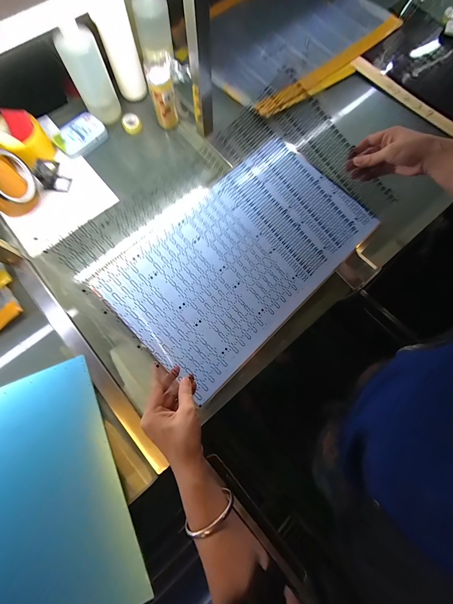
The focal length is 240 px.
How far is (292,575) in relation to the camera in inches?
20.92

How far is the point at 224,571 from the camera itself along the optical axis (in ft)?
0.78

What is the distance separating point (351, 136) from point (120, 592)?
1436 millimetres

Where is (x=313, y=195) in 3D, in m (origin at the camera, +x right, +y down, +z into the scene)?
(0.171, -0.210, 0.465)

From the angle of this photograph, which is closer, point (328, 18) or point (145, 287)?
point (145, 287)

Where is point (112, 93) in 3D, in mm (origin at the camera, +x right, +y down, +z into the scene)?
(-263, -481, 545)

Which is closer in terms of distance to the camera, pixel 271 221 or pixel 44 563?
pixel 271 221

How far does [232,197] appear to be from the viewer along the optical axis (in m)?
0.44

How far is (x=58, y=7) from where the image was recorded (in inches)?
16.21

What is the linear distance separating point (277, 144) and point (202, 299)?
33.7cm

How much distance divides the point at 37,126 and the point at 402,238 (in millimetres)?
842

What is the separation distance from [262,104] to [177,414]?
0.56 meters

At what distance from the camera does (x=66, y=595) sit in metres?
0.49

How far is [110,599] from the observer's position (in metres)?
0.53

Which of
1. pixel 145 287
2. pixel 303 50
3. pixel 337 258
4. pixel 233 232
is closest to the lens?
pixel 145 287

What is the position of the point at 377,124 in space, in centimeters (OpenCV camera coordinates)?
(46.5, -54.9, 72.9)

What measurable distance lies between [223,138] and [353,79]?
1.701 feet

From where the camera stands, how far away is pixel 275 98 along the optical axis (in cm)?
44.4

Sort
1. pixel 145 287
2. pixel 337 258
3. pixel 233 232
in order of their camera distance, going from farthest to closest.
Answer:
pixel 337 258, pixel 233 232, pixel 145 287

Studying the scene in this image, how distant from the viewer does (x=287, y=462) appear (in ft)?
3.26

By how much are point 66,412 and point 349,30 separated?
1406 millimetres

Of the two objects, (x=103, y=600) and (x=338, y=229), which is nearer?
(x=338, y=229)

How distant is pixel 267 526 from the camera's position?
558 mm
